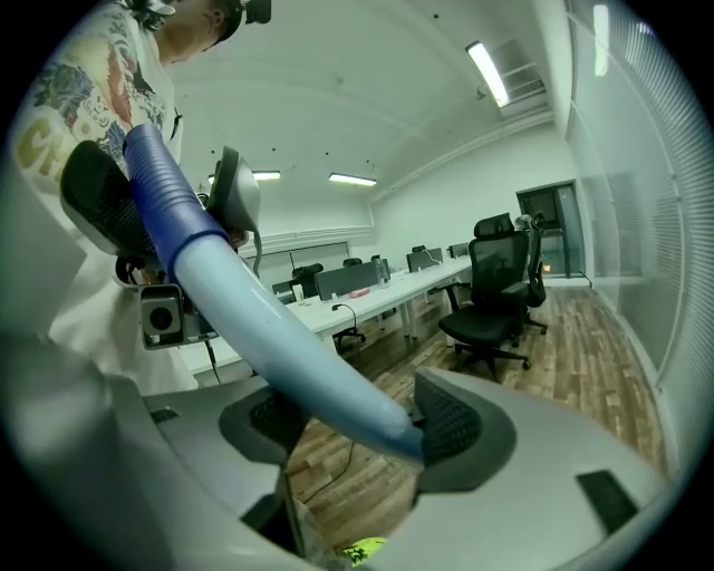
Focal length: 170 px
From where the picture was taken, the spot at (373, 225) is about 512 centimetres away.
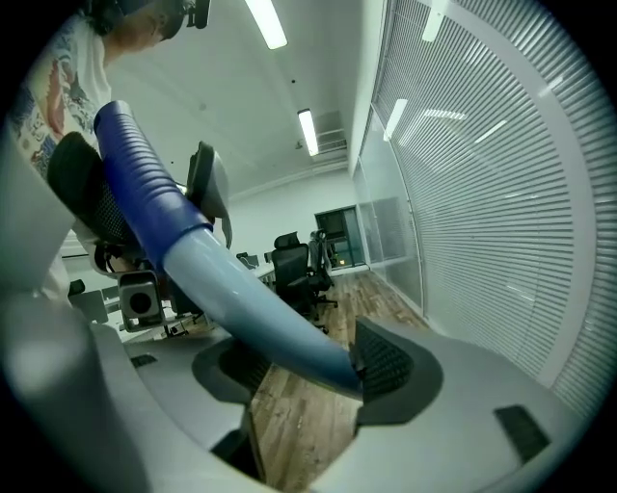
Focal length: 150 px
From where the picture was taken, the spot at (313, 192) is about 394 centimetres away.
